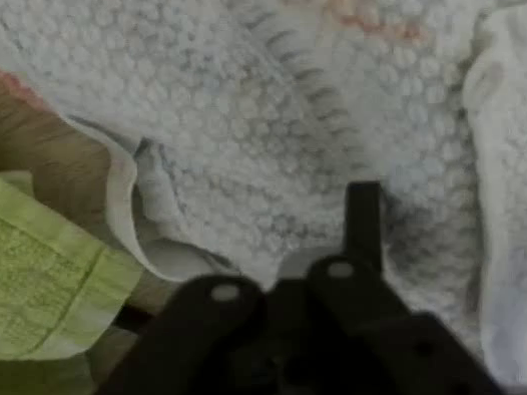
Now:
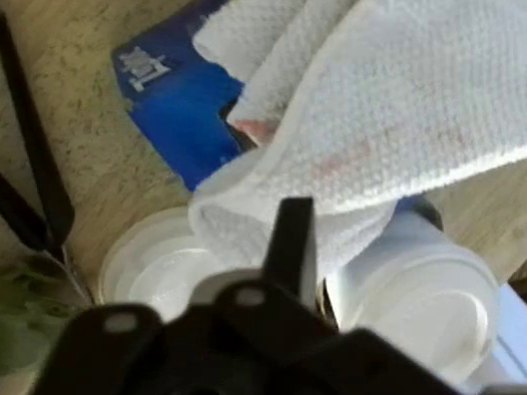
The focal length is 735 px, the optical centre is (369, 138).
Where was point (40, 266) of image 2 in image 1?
out of view
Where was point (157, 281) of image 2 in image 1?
out of view
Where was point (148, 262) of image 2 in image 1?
out of view
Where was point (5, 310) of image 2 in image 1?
out of view
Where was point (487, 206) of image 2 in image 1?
out of view
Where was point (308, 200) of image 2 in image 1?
on the gripper
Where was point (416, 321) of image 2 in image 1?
out of view
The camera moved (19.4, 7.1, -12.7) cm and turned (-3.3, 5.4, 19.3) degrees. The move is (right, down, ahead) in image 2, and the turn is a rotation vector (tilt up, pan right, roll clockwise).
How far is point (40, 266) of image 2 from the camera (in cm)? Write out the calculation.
In image 1: out of view, so can't triangulate
Depth ≈ 40.4 cm
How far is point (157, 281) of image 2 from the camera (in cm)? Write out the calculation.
In image 1: out of view, so can't triangulate
Depth ≈ 42.3 cm
